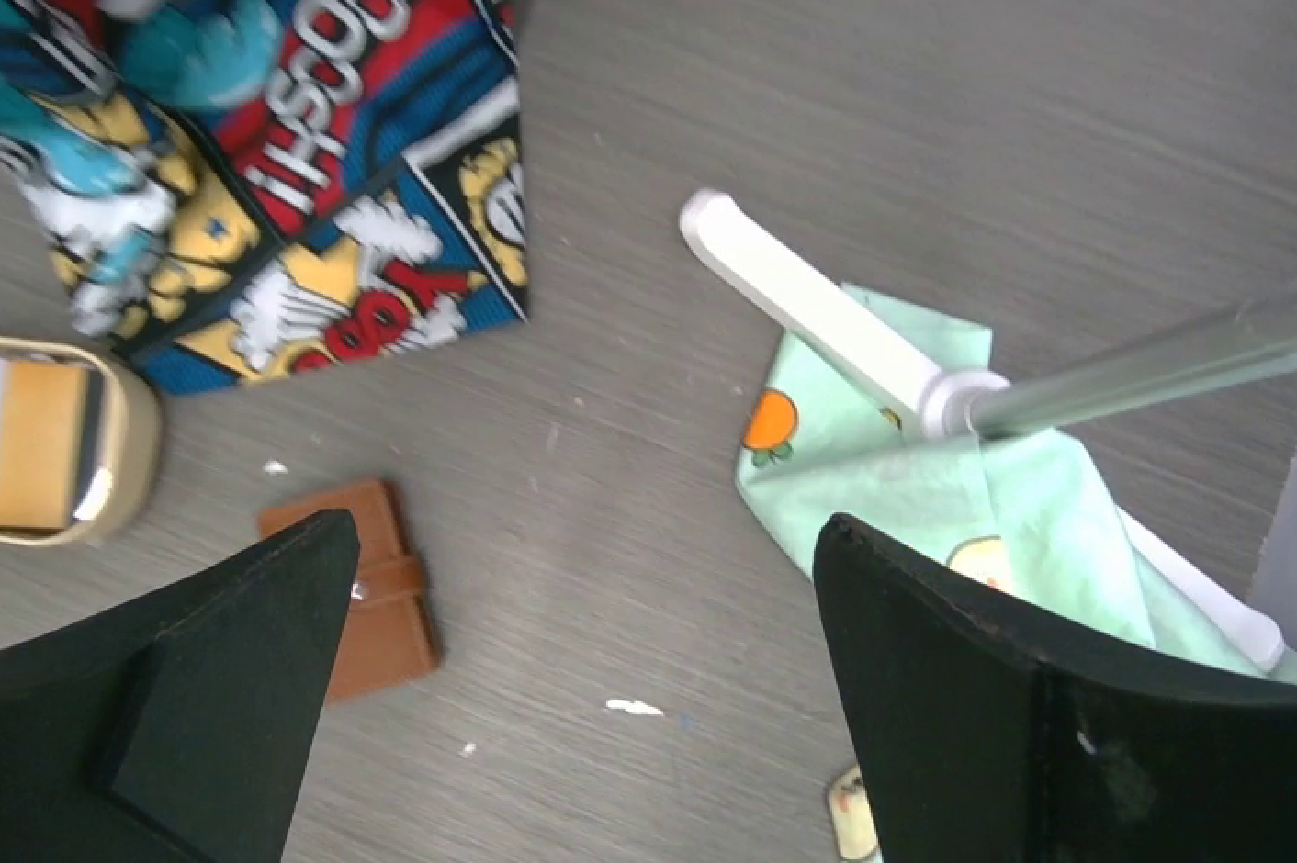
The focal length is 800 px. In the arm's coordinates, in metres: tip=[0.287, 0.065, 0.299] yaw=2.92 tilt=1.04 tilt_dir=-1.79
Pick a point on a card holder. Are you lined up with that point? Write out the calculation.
Card holder: pixel (377, 625)
Going straight down, the gripper lands at: (592, 550)
Offset right in the picture ≈ -0.108 m
Offset up in the picture ≈ -0.038 m
Picture right, in the arm's axes = (cos(yaw), sin(yaw)) = (cos(2.92), sin(2.92)) = (-0.976, 0.220)
Picture up, in the arm's axes = (-sin(yaw), cos(yaw)) = (-0.220, -0.976)
Move = offset right * picture right + offset up * picture up = -0.108 * (-0.976, 0.220) + (-0.038) * (-0.220, -0.976) = (0.114, 0.013) m
Goal = tip + move = (0.287, 0.065) + (0.114, 0.013) = (0.401, 0.078) m
Length of the move = sqrt(0.114^2 + 0.013^2) = 0.115 m
Lined up (within 0.02 m)? 0.115 >= 0.02, so no
